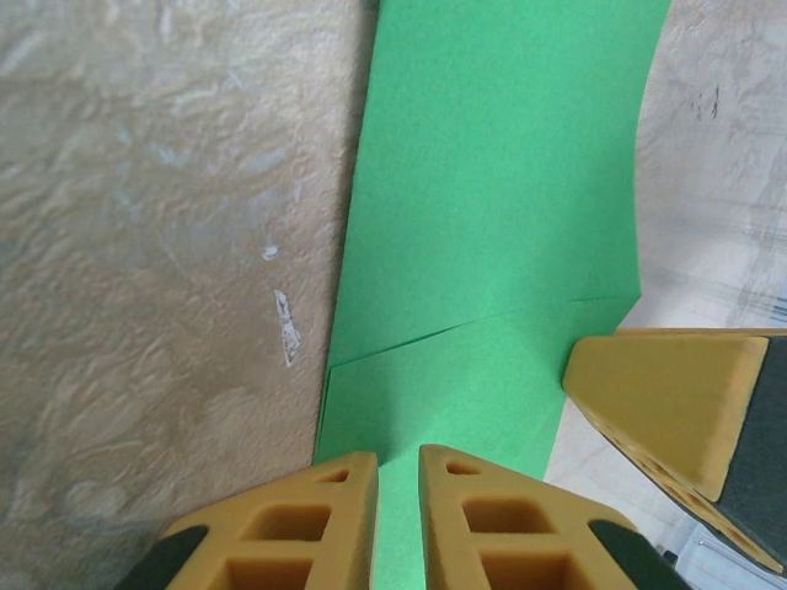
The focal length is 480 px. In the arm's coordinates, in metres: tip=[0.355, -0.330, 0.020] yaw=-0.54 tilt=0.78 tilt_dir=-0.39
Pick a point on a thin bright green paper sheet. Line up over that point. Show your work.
Thin bright green paper sheet: at (490, 248)
Where the gripper would land: (384, 460)
Error right in the picture ≈ 0.028 m
Error up in the picture ≈ 0.038 m
Picture right, in the arm's axes = (cos(yaw), sin(yaw)) = (cos(-0.54), sin(-0.54)) = (0.858, -0.514)
Picture up, in the arm's axes = (-sin(yaw), cos(yaw)) = (0.514, 0.858)
Move = error right · picture right + error up · picture up = 0.028 · (0.858, -0.514) + 0.038 · (0.514, 0.858) = (0.044, 0.018) m
Goal = tip + move = (0.355, -0.330) + (0.044, 0.018) = (0.399, -0.312) m
Distance to move = √(0.044² + 0.018²) = 0.048 m
Lined up before moving (within 0.02 m)? 0.048 ≥ 0.02, so no
